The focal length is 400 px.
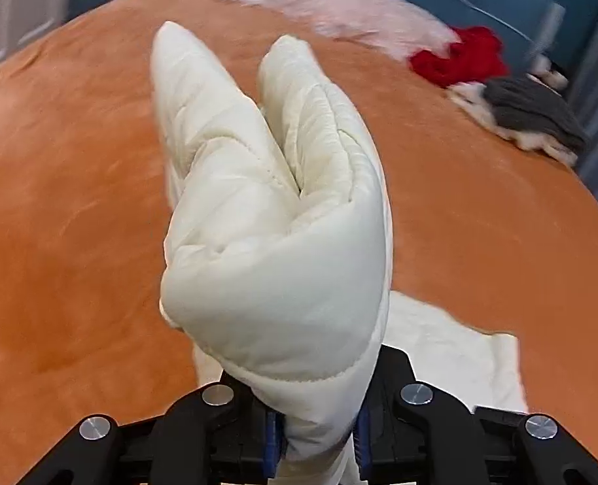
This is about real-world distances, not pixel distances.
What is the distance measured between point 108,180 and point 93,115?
0.502 ft

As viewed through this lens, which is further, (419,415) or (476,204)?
(476,204)

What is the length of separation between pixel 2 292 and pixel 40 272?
47 mm

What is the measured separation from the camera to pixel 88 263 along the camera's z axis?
371mm

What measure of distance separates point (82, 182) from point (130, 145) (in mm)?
106

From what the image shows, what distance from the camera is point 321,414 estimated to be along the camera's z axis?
3.02 inches

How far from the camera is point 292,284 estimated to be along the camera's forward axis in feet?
0.215

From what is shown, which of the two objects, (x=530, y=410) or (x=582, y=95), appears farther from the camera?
(x=582, y=95)

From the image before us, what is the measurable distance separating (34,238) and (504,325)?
2.012 feet

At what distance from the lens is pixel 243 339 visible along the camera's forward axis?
6.9 centimetres

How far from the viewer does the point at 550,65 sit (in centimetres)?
185.5

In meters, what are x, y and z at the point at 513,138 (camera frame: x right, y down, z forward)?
(0.716, -0.339, 1.183)

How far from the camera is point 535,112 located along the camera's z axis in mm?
1121

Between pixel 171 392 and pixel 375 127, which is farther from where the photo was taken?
pixel 375 127

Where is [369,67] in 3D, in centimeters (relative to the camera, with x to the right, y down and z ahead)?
(21.8, -54.4, 116.5)

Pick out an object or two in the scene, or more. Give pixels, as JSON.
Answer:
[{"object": "white quilt", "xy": [275, 236]}]

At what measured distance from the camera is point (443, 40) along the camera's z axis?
4.633ft

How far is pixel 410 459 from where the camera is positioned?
0.214ft
